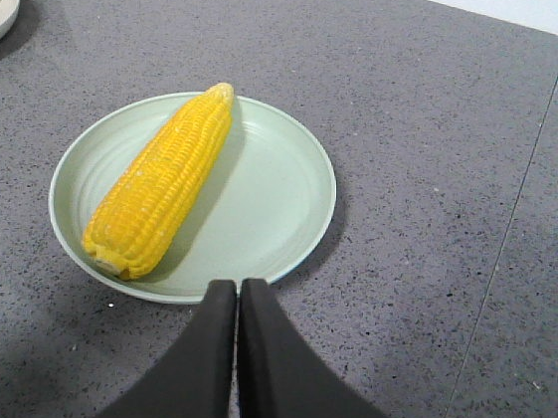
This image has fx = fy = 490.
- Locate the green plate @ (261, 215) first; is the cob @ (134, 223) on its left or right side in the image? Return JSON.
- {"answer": "left"}
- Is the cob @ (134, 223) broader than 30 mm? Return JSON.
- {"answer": true}
